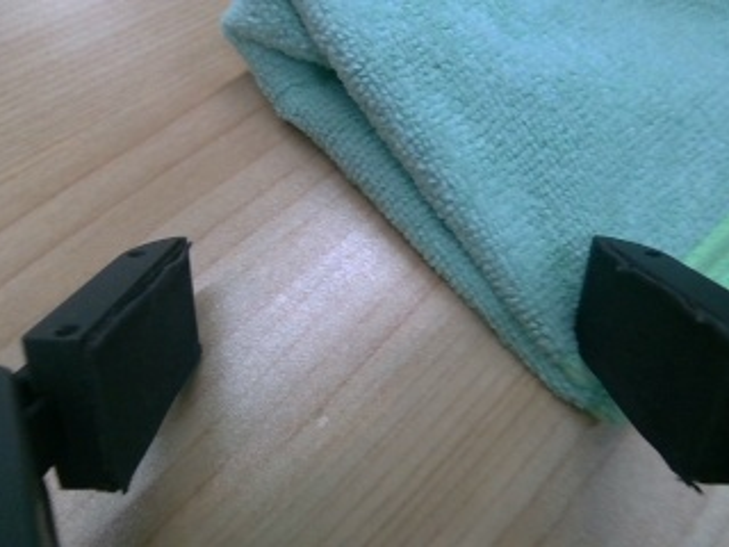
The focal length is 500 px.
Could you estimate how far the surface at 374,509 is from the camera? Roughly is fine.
9 centimetres
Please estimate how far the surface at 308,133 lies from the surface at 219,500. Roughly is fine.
8 centimetres
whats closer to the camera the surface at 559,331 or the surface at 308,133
the surface at 559,331
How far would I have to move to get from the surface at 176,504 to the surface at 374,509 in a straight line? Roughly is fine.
4 centimetres
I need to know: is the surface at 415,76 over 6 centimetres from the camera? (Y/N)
Y
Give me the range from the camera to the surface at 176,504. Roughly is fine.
9 centimetres
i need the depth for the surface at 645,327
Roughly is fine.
7 centimetres
